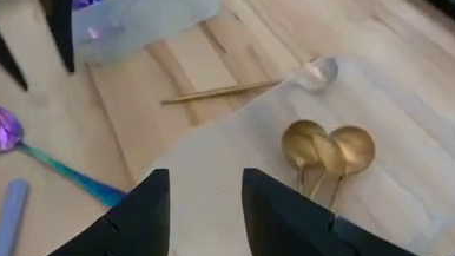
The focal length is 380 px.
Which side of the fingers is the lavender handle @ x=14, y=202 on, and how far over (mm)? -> 152 mm left
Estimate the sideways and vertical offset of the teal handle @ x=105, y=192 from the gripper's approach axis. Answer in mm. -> 72 mm left / 124 mm down
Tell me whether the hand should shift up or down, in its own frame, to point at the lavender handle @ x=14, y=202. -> down
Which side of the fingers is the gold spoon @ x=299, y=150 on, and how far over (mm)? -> 93 mm right
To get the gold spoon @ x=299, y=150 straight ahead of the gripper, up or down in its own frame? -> down
